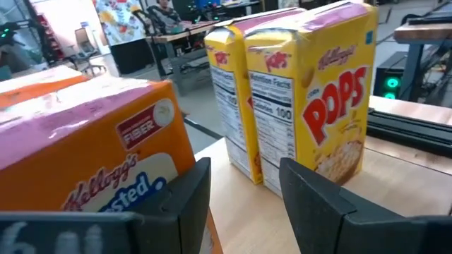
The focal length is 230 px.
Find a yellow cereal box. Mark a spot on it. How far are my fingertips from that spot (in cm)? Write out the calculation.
Where the fingertips would meet: pixel (248, 168), depth ≈ 11.0 cm
Yellow cereal box: pixel (311, 48), depth ≈ 11.5 cm
Ahead = object depth − fingertip depth = 11.5 − 11.0 = 0.5 cm
Right of the fingertips ≈ 3.2 cm
Down from the fingertips ≈ -6.0 cm
Distance = √(ahead² + right² + down²) = √(0.5² + 3.2² + (-6.0)²) = 6.8 cm
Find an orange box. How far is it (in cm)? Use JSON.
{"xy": [25, 87], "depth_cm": 9.4}
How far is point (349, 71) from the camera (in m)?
0.140
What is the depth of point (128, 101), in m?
0.072
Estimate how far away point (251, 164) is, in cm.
18.6
